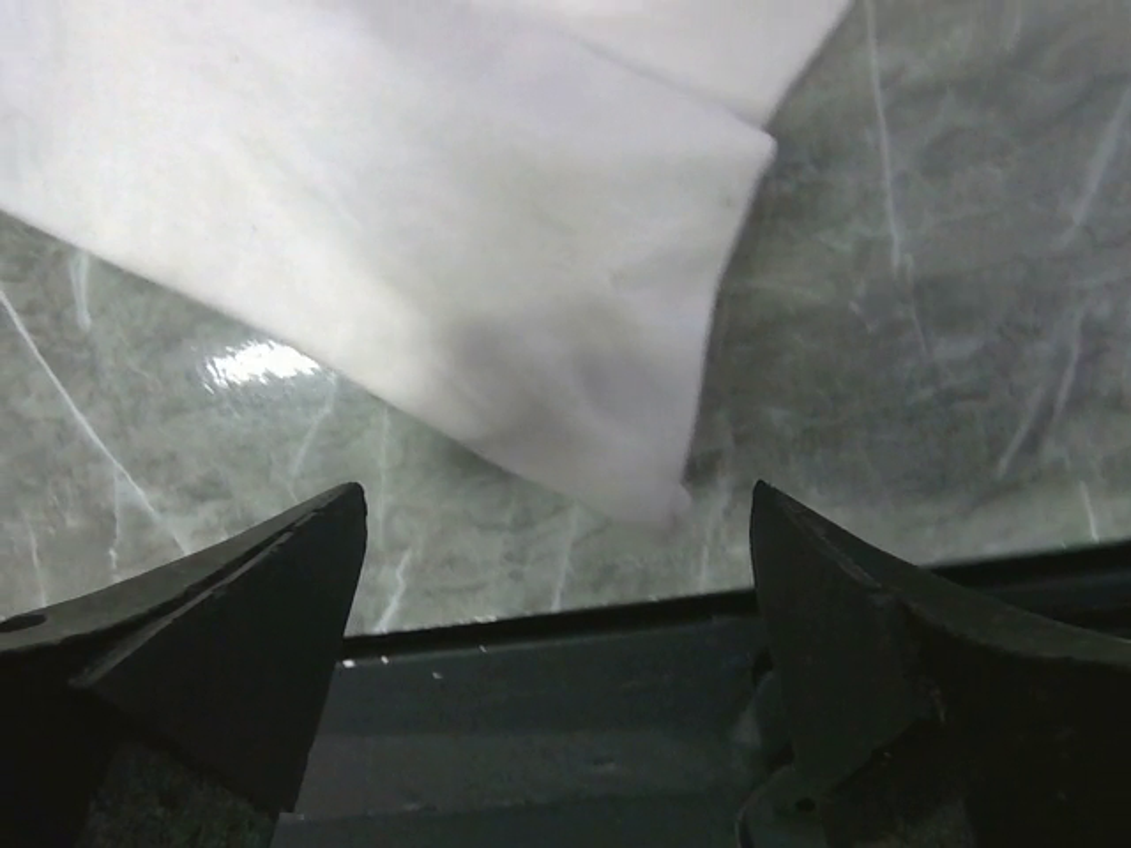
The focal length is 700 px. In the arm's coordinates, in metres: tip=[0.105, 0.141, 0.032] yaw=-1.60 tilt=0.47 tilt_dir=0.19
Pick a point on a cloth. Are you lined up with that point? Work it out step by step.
Cloth: at (478, 202)
Going straight down, the gripper lands at: (571, 450)
Offset right in the image: about -0.020 m
Offset up in the image: about 0.059 m
Image right, in the arm's axes = (cos(yaw), sin(yaw)) = (cos(-1.60), sin(-1.60)) = (-0.029, -1.000)
Image up, in the arm's axes = (-sin(yaw), cos(yaw)) = (1.000, -0.029)
Move = offset right * image right + offset up * image up = -0.020 * (-0.029, -1.000) + 0.059 * (1.000, -0.029) = (0.060, 0.018) m
Target = tip + move = (0.105, 0.141) + (0.060, 0.018) = (0.165, 0.159) m
Distance to move = sqrt(0.060^2 + 0.018^2) = 0.063 m
Lined up (within 0.02 m)? 0.063 >= 0.02, so no
